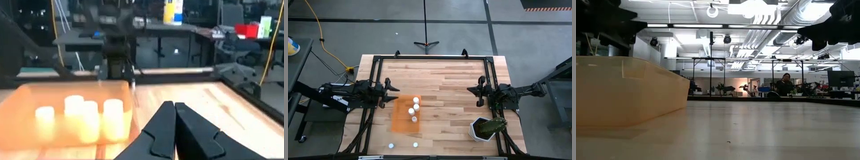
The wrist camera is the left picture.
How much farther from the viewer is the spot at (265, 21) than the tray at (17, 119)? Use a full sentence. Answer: The depth offset of the spot at (265, 21) relative to the tray at (17, 119) is 2050 mm.
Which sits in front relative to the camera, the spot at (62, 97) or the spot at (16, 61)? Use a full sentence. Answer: Between the spot at (62, 97) and the spot at (16, 61), the one closer to the camera is the spot at (62, 97).
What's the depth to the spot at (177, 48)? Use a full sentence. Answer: Seen from the camera, the spot at (177, 48) lies at a depth of 3314 mm.
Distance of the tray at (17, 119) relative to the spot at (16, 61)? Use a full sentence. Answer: A straight line from the spot at (16, 61) to the tray at (17, 119) would be 472 mm long.
